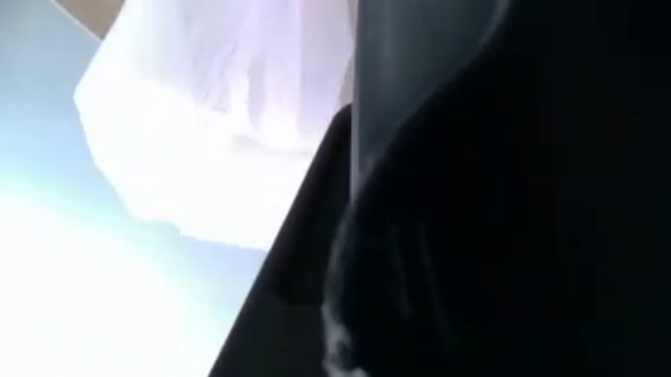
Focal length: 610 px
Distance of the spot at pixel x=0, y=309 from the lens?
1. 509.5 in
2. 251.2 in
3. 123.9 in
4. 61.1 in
4

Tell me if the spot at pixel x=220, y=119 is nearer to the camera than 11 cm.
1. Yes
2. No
2

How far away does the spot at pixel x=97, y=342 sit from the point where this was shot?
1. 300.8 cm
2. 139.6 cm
2

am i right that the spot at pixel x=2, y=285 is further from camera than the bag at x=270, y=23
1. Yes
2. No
1

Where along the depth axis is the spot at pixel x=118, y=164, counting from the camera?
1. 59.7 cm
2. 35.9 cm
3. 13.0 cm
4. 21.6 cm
4

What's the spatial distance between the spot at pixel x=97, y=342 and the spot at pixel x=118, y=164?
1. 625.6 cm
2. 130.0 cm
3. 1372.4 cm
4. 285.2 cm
2

